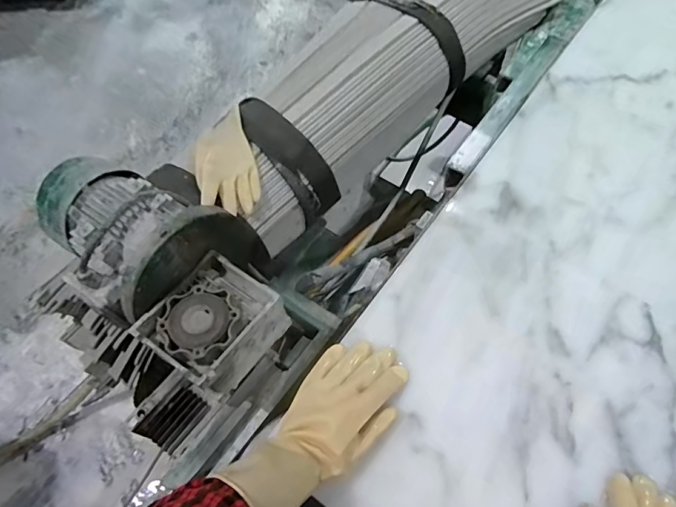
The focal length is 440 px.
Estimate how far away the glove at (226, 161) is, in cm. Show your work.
Opposite edges: (222, 118), (247, 217)
True size ≈ 18.4 cm
Apparent size = √((247 - 222)² + (217 - 118)²) = 102 px
Depth = focal length × true size / apparent size = 440 × 18.4 / 102 = 79.4 cm
